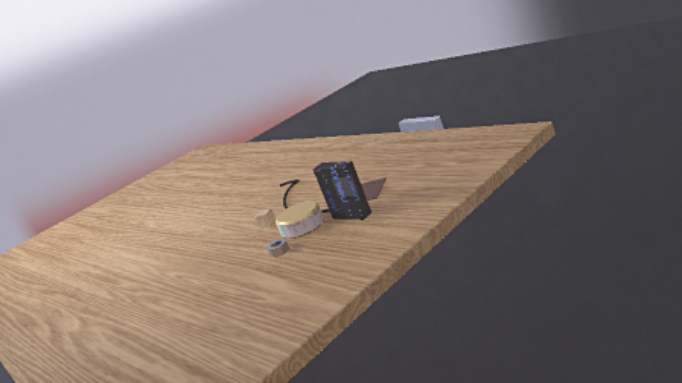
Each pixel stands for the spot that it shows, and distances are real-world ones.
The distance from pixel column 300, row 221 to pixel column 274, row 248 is 7.1 centimeters.
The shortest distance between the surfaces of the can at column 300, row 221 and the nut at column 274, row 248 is 2.3 centimeters.
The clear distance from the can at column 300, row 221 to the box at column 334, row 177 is 1.7 centimeters.
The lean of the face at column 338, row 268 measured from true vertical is 90 degrees.
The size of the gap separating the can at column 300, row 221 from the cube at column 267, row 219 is 5.2 centimeters.
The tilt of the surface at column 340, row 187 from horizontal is 90 degrees.
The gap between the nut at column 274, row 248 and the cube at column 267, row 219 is 12.1 centimeters.
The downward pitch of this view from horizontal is 19 degrees.
